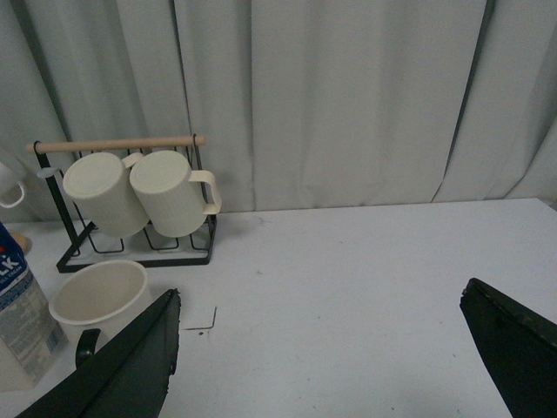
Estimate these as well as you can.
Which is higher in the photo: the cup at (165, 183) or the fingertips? the cup at (165, 183)
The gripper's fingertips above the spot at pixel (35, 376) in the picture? yes
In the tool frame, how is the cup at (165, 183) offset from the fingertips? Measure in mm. left: 148 millimeters, down: 112 millimeters, forward: 311 millimeters
